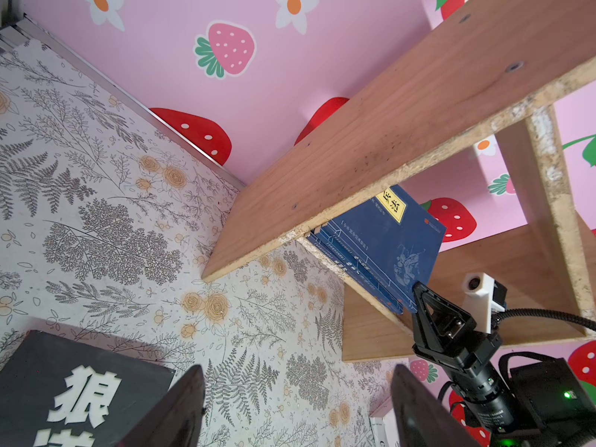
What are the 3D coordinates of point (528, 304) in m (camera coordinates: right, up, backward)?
(0.372, -0.122, -0.394)

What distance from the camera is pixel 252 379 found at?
405 millimetres

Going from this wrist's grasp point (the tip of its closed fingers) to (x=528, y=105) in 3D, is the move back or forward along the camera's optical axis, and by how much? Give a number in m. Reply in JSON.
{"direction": "forward", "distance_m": 0.068}

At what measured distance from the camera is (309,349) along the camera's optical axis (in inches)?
20.46

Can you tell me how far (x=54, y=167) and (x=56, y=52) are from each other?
0.610 feet

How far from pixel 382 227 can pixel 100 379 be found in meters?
0.360

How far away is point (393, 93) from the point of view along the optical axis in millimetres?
280

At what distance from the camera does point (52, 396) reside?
0.236 m

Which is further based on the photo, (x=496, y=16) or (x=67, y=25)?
(x=67, y=25)

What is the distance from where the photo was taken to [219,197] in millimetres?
494

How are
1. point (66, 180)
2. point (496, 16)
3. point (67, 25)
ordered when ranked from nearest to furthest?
point (496, 16)
point (66, 180)
point (67, 25)

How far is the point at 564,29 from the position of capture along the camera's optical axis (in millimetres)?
166

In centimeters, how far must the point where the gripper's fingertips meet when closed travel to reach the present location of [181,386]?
4.0

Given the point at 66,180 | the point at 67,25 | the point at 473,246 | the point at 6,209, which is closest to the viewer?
the point at 6,209

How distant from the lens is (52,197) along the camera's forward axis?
30.8 cm

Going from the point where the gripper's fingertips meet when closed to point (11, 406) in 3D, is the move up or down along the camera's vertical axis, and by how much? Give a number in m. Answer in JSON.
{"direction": "down", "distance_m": 0.098}

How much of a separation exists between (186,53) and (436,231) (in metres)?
0.466

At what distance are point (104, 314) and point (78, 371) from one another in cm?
6.2

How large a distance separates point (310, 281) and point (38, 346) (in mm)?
461

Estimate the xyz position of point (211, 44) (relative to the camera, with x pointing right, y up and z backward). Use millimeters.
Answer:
(-132, 252, -391)

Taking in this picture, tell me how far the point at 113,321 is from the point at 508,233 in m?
0.663

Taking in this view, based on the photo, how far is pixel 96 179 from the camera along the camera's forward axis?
1.149ft

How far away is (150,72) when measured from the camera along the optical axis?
0.426 m

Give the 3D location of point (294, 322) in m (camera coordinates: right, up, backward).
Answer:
(-0.007, -0.195, -0.518)

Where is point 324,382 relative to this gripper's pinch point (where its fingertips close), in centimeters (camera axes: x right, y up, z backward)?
(5.6, -26.1, -42.4)

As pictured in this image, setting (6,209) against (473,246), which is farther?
(473,246)

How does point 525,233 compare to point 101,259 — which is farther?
point 525,233
